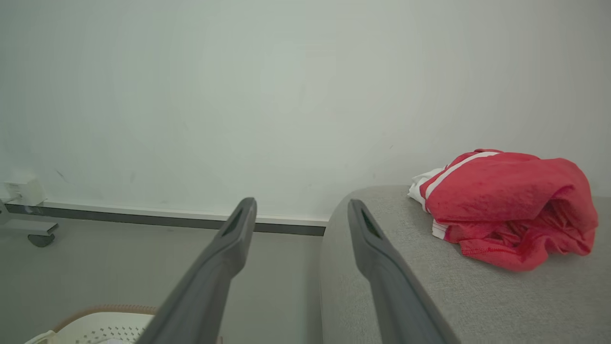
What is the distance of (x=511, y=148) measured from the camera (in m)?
0.655

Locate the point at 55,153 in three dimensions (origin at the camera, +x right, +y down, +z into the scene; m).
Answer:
(-0.796, -0.117, 0.708)

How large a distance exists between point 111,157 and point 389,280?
90.4 centimetres

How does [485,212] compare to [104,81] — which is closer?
[485,212]

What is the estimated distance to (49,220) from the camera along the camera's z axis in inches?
30.96

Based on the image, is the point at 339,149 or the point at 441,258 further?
the point at 339,149

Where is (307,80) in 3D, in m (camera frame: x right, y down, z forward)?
(0.006, -0.279, 0.589)

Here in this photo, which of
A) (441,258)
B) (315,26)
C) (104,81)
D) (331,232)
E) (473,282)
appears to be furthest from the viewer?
(104,81)

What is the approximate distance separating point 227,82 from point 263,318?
598 millimetres

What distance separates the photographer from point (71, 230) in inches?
30.40

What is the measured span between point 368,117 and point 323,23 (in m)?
0.247

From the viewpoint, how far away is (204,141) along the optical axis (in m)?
0.677

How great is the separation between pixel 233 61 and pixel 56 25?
17.87 inches

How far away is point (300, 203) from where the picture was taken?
773mm

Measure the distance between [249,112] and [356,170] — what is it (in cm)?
34.9

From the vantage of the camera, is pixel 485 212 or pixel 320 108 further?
pixel 320 108

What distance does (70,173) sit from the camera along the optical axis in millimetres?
741

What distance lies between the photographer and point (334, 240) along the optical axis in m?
0.423

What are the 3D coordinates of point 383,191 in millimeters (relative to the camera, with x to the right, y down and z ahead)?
(148, 3, 444)

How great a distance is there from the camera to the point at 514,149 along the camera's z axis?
655 mm

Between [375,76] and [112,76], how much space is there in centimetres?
68.3

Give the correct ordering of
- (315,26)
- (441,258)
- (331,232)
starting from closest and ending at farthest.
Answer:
(441,258) → (331,232) → (315,26)

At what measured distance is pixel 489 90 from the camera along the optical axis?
0.582m
